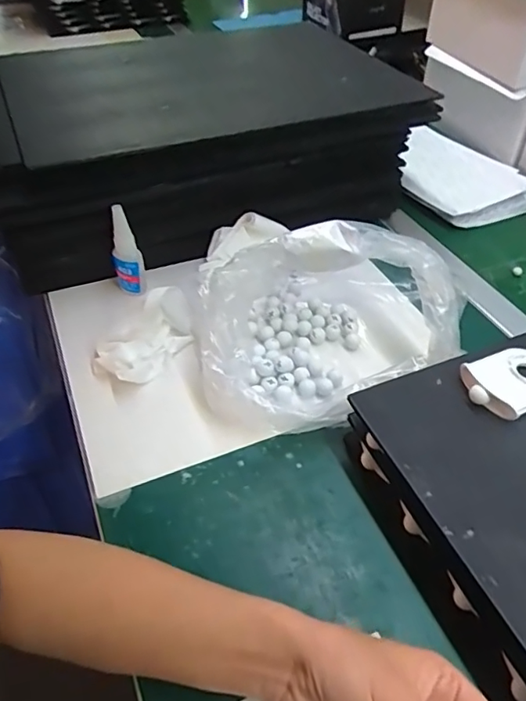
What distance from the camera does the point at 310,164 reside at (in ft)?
2.076

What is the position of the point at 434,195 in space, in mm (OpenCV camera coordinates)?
(243, -219, 750)

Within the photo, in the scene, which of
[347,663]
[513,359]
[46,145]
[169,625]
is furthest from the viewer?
[46,145]

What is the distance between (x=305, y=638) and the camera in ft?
0.955

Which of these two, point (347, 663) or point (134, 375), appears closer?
point (347, 663)

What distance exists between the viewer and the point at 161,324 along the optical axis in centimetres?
55.1

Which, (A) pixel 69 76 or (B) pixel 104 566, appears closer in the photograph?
(B) pixel 104 566

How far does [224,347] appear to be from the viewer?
1.555ft

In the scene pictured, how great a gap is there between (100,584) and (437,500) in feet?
0.751

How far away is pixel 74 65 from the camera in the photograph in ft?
2.198

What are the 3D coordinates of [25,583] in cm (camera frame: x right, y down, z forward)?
(-14.7, 14.4, 32.8)

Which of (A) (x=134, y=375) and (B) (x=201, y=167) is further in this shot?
(B) (x=201, y=167)

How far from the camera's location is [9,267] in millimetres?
604

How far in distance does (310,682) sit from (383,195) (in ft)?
1.988

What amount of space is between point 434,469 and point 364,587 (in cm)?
10.0

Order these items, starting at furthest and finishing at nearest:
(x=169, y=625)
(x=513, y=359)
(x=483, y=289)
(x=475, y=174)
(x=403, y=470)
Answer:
(x=475, y=174), (x=483, y=289), (x=513, y=359), (x=403, y=470), (x=169, y=625)

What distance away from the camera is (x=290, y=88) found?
0.812 meters

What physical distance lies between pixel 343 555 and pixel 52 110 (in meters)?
0.540

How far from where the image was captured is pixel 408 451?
401mm

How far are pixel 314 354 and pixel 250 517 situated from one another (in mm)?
188

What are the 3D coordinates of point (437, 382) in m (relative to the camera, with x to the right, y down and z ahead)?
(0.147, 0.027, 0.447)

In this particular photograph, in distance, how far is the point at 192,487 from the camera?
0.436m

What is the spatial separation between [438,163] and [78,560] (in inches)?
28.86
